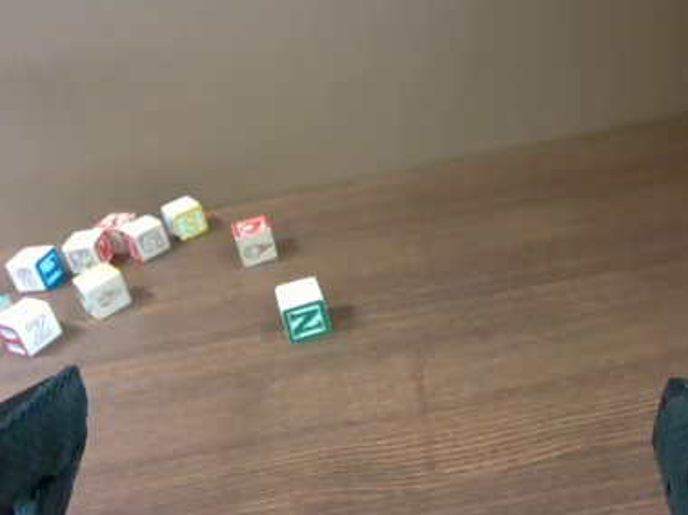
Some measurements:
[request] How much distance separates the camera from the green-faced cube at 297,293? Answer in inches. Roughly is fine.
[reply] 16in.
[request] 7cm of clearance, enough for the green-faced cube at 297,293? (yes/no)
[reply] yes
